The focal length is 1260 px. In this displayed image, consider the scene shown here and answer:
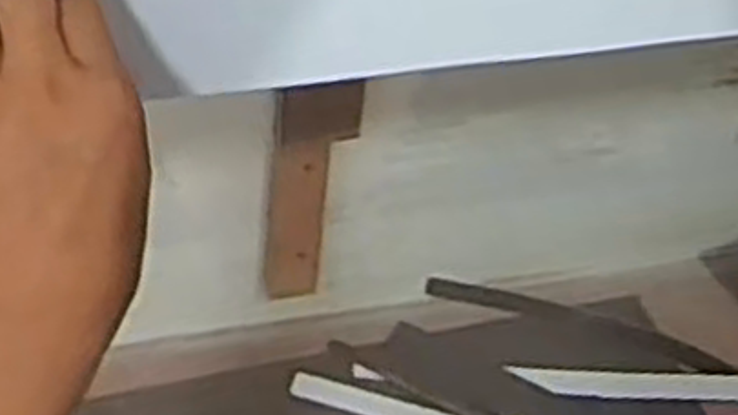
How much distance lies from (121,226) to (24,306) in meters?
0.043

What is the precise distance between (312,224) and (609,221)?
1.014 feet

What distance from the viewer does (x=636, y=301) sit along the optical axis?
1.397 metres

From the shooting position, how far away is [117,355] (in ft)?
4.144

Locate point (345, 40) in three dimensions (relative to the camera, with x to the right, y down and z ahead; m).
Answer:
(-0.010, -0.072, 0.544)

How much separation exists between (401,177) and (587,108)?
0.621 ft

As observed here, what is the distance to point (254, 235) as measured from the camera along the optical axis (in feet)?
4.087

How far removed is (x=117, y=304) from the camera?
43.4 centimetres

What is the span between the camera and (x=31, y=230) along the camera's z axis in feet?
1.369

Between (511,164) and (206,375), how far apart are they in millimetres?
372

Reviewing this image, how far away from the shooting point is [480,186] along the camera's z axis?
1.282 metres

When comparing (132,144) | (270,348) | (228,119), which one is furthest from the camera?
(270,348)

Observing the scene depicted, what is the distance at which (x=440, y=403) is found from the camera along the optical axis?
1.287 m

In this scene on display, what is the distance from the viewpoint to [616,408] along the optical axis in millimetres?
1272

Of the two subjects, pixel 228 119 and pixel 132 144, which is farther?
pixel 228 119

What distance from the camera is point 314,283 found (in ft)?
4.188

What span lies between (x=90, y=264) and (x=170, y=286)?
852mm

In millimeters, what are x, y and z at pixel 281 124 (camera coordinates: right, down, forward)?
(-77, -73, 1110)

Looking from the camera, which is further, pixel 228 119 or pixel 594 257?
pixel 594 257

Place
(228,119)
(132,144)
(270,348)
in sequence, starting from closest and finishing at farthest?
(132,144) → (228,119) → (270,348)

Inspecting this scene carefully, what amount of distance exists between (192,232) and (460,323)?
0.981 ft

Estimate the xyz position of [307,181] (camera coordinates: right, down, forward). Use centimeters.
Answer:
(-5.8, -2.5, 117.2)
